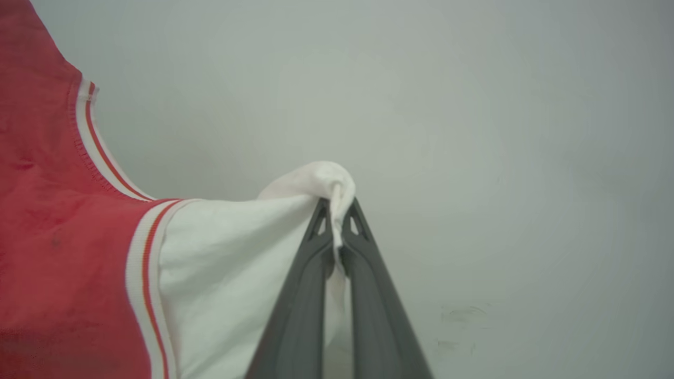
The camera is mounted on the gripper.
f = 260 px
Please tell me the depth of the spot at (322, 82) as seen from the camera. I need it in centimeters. Approx. 45.4 cm
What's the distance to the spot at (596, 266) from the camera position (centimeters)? Approx. 49.1 cm
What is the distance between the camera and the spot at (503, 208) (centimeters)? Approx. 48.8 cm
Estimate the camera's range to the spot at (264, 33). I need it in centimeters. Approx. 44.6 cm
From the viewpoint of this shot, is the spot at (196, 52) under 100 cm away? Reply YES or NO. YES
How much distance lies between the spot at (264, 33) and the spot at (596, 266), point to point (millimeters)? Approx. 773 mm
